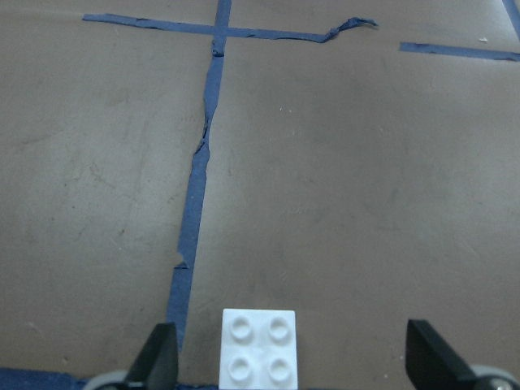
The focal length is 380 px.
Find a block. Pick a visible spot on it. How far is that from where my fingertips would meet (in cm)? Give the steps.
Where the fingertips would meet: pixel (289, 331), depth ≈ 16.0 cm
Block: pixel (258, 361), depth ≈ 15.4 cm
Forward = object depth − fingertip depth = 15.4 − 16.0 = -0.6 cm
Right of the fingertips ≈ -1.3 cm
Down from the fingertips ≈ 1.0 cm
Total distance = √(forward² + right² + down²) = √((-0.6)² + (-1.3)² + 1.0²) = 1.7 cm
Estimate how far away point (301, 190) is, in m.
0.218
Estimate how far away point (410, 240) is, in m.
0.208
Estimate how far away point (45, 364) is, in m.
0.167
